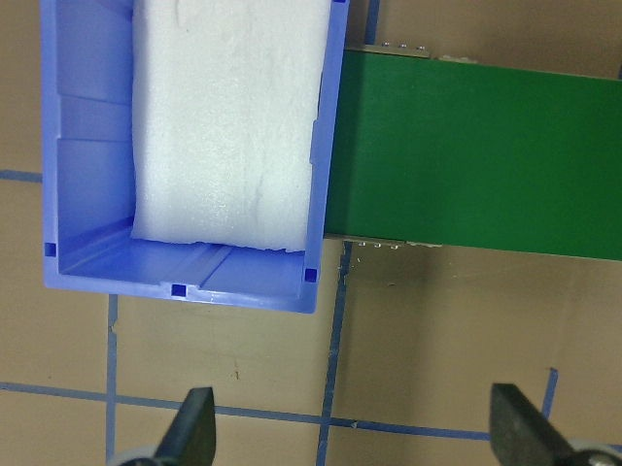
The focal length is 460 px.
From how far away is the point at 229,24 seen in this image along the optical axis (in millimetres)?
401

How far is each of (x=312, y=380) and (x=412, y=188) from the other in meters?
0.243

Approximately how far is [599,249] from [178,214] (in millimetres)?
384

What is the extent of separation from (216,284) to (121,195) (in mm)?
147

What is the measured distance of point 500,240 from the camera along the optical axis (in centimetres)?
40.0

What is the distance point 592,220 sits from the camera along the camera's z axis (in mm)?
395

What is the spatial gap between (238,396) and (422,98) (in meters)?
0.366

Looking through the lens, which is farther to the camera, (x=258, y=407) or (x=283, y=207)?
(x=258, y=407)

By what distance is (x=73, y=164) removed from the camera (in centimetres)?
34.7

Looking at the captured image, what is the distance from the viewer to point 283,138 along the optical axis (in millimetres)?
418

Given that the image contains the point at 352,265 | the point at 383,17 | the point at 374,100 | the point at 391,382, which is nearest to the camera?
the point at 374,100

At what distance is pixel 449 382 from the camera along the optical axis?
49.8 centimetres

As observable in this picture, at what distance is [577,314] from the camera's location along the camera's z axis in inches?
18.83

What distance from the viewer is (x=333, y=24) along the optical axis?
0.997 ft

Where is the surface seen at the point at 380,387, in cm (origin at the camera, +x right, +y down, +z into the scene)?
(6.8, 17.1, 50.1)

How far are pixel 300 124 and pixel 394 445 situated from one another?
37.1 centimetres

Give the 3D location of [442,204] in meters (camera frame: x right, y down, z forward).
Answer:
(0.107, -0.025, 0.396)

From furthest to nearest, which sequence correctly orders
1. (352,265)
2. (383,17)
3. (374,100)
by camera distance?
1. (352,265)
2. (383,17)
3. (374,100)

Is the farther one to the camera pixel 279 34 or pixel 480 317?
pixel 480 317

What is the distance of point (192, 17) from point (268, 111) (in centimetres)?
10.4

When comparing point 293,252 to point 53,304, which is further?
point 53,304

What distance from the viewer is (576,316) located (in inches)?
18.87

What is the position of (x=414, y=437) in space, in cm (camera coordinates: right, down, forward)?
(10.8, 23.2, 51.4)
